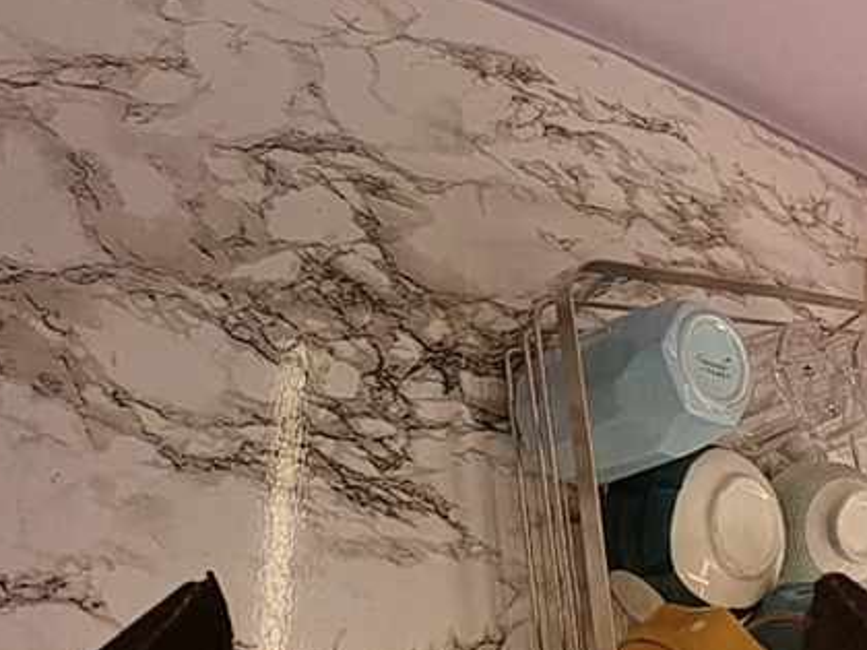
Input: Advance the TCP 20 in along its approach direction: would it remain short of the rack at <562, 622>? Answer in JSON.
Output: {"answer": false}
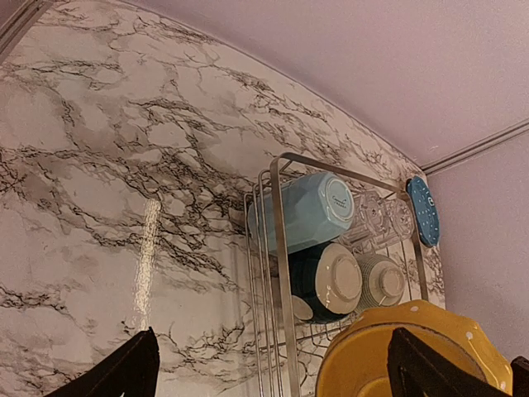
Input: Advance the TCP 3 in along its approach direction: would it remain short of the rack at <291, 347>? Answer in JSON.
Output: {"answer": true}
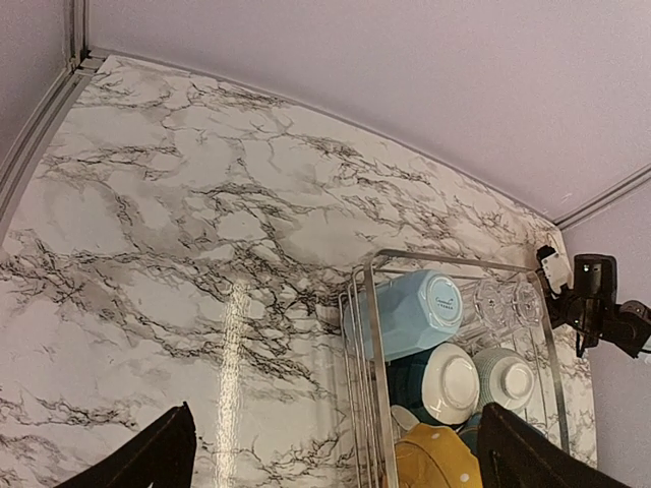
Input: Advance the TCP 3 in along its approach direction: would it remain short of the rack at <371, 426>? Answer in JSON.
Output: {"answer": true}
